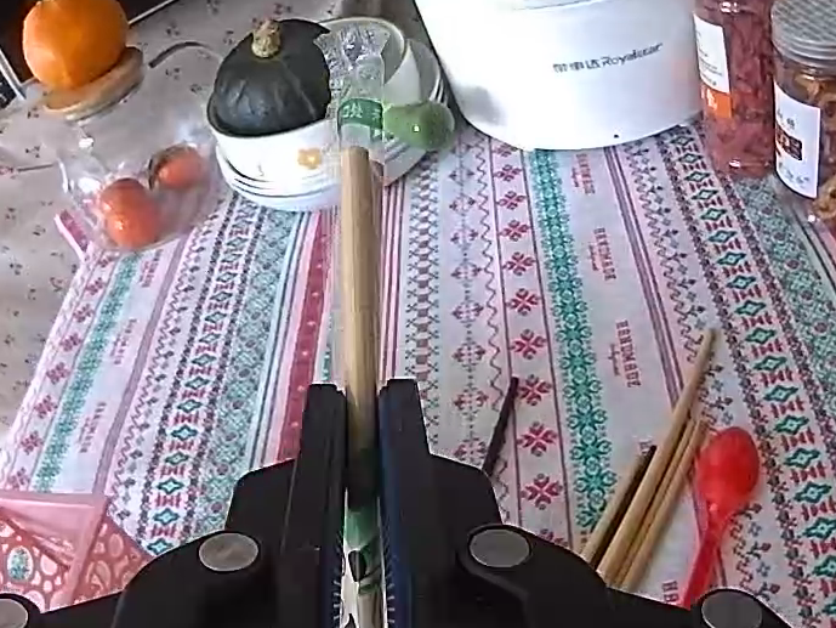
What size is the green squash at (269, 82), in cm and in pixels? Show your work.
Actual span ≈ 7.6 cm
Endpoints: (269, 18), (269, 134)
Span in pixels = 134 - 18 = 116 px
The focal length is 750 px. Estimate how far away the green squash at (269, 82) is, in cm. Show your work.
Depth = focal length * actual span / span in pixels = 750 * 7.6 / 116 = 49.1 cm
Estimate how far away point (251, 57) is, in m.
0.491
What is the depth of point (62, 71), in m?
0.489
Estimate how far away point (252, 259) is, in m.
0.495
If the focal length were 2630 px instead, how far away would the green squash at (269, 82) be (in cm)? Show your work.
Depth = focal length * actual span / span in pixels = 2630 * 7.6 / 116 = 172.3 cm
